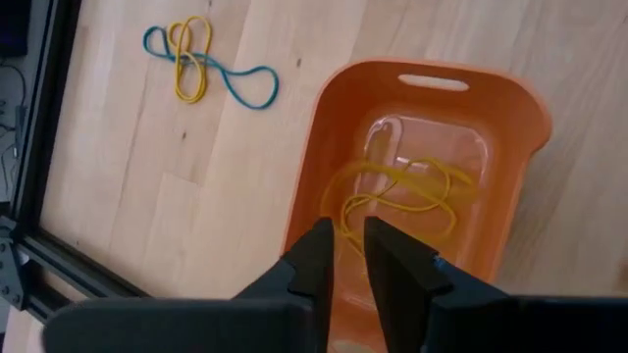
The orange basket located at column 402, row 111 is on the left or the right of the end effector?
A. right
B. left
A. right
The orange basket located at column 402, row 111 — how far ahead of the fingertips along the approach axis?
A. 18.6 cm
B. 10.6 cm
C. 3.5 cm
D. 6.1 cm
B. 10.6 cm
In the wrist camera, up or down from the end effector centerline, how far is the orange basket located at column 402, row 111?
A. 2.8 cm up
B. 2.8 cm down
A. 2.8 cm up
